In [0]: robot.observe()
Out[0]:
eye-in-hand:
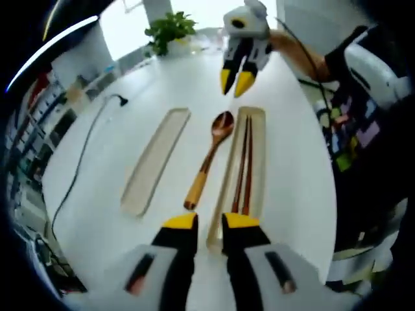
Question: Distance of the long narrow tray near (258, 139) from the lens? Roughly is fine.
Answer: 21 cm or so.

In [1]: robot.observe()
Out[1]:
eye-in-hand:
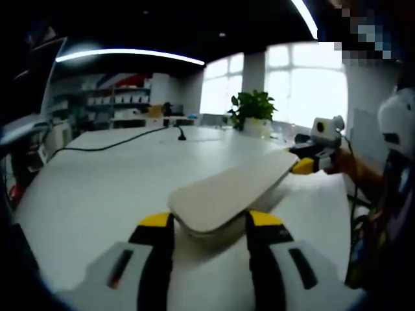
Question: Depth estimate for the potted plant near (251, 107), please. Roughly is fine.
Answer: I'd say 94 cm.

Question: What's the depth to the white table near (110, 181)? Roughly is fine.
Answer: It's about 18 cm away.

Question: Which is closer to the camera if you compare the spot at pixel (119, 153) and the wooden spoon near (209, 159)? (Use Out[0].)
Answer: The wooden spoon near (209, 159) is closer.

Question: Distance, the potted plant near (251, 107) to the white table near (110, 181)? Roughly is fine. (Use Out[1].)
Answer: Best guess: 98 cm.

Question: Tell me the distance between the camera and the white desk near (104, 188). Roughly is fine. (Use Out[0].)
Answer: Estimated at 20 cm.

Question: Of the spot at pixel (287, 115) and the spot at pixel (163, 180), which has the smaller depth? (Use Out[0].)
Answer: It looks like the spot at pixel (163, 180) is nearer.

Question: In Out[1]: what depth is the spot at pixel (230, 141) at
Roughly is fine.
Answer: Close to 63 cm.

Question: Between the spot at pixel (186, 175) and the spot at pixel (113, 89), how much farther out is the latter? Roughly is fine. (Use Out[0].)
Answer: by 39 cm

